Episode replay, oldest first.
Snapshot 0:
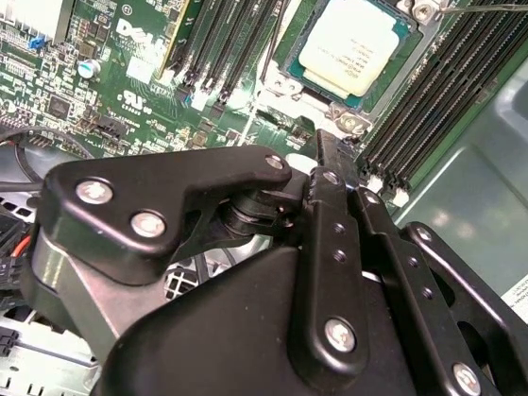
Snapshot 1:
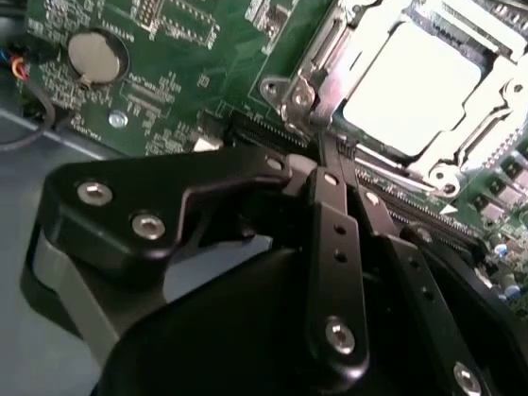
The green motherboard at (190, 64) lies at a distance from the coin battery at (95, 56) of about 3.6 centimeters.
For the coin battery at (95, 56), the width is 2.2 centimeters.
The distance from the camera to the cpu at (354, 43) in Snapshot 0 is 19.5 centimeters.
